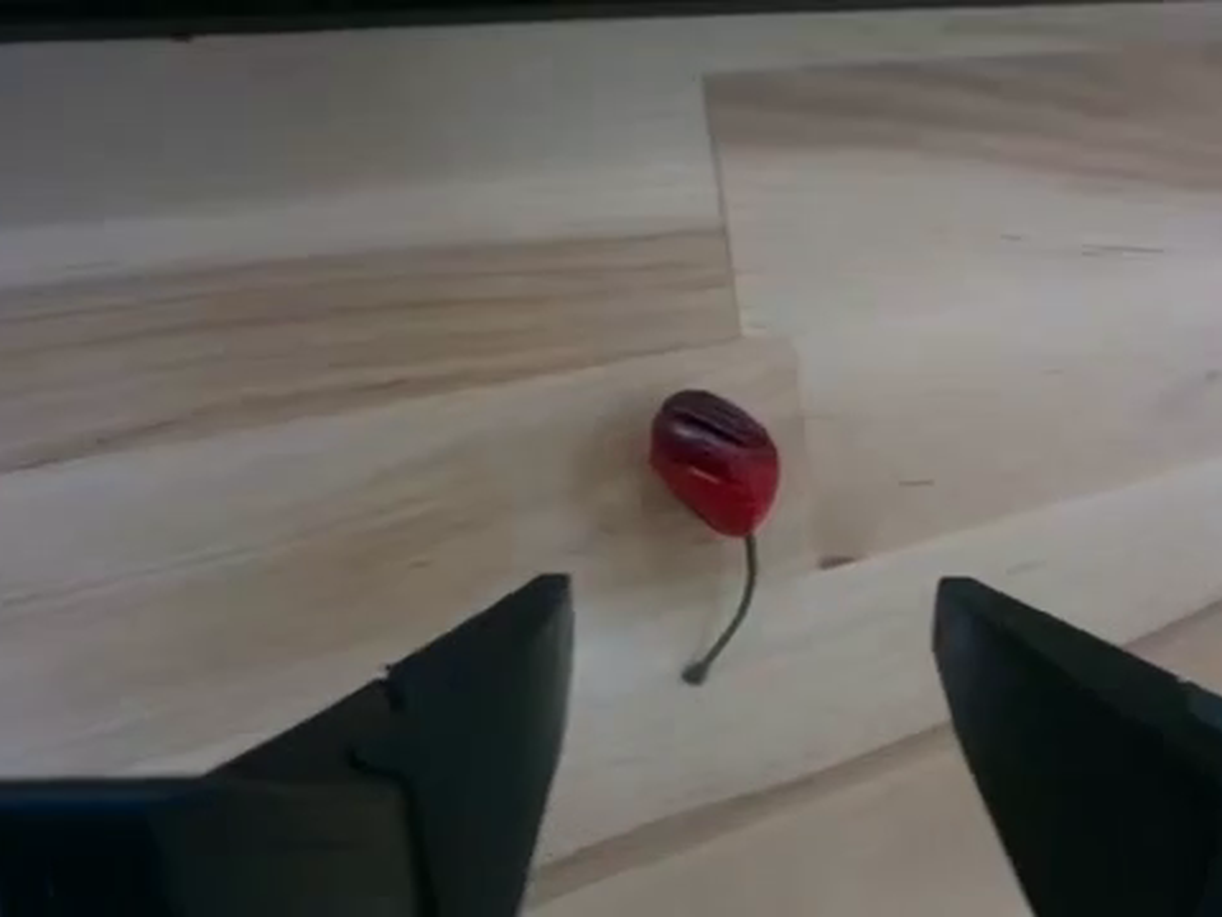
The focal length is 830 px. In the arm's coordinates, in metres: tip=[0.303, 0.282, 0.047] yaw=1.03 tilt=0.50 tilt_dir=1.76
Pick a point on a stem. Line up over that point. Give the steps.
Stem: at (693, 673)
Going straight down, the gripper lands at: (665, 574)
Gap right in the picture ≈ 0.006 m
Gap up in the picture ≈ -0.018 m
Picture right, in the arm's axes = (cos(yaw), sin(yaw)) = (cos(1.03), sin(1.03)) = (0.515, 0.857)
Picture up, in the arm's axes = (-sin(yaw), cos(yaw)) = (-0.857, 0.515)
Move = gap right · picture right + gap up · picture up = 0.006 · (0.515, 0.857) + (-0.018) · (-0.857, 0.515) = (0.019, -0.004) m
Goal = tip + move = (0.303, 0.282) + (0.019, -0.004) = (0.322, 0.278) m
Length of the move = √(0.019² + (-0.004)²) = 0.019 m
Already lined up (within 0.02 m)? 0.019 < 0.02, so yes
